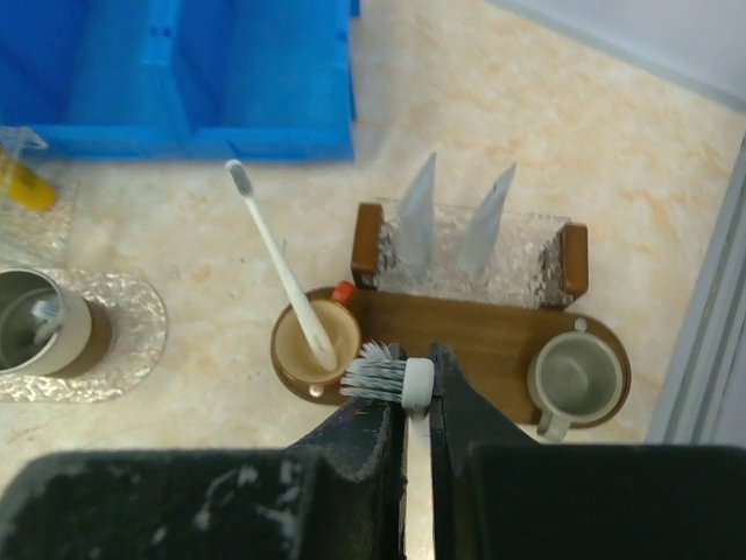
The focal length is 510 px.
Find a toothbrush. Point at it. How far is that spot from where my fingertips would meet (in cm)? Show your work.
Where the fingertips would meet: pixel (423, 353), depth ≈ 14.9 cm
Toothbrush: pixel (311, 327), depth ≈ 37.5 cm
Ahead = object depth − fingertip depth = 37.5 − 14.9 = 22.6 cm
Right of the fingertips ≈ -8.9 cm
Down from the fingertips ≈ 1.2 cm
Distance = √(ahead² + right² + down²) = √(22.6² + (-8.9)² + 1.2²) = 24.3 cm
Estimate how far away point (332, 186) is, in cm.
49.8
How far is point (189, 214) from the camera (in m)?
0.48
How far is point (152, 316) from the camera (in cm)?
44.7
